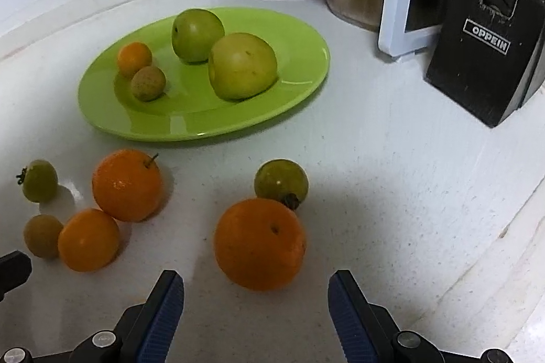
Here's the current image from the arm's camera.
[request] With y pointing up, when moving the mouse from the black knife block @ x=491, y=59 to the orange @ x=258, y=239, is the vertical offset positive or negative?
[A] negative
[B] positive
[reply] [A] negative
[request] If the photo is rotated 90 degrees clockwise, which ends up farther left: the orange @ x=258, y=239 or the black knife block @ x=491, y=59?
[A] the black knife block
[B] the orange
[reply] [B] the orange
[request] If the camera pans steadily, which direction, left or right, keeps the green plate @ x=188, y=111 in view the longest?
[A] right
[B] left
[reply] [B] left
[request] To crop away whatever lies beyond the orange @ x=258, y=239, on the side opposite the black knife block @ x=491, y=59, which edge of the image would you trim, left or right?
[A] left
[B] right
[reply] [A] left
